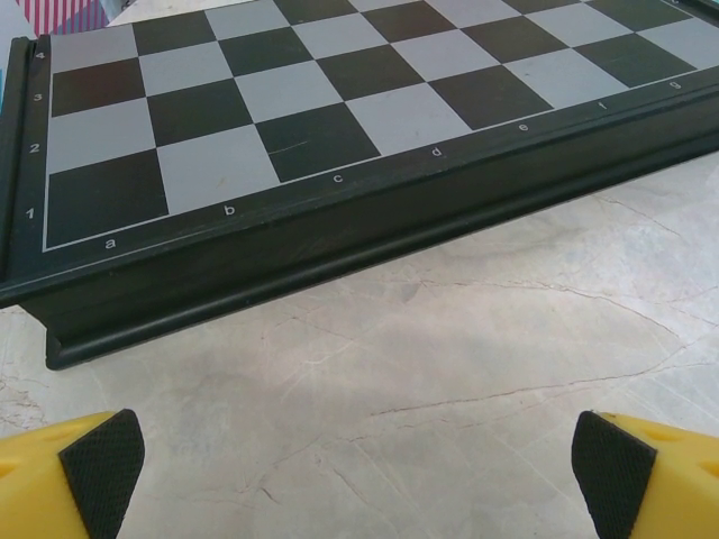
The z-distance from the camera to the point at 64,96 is 201mm.
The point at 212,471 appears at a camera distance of 140mm.
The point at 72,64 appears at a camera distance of 218mm.
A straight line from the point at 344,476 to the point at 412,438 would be 25mm long.
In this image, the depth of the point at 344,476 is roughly 138mm.
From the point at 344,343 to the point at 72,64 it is 196mm.
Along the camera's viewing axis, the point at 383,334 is 169mm out.
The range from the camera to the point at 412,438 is 145mm.
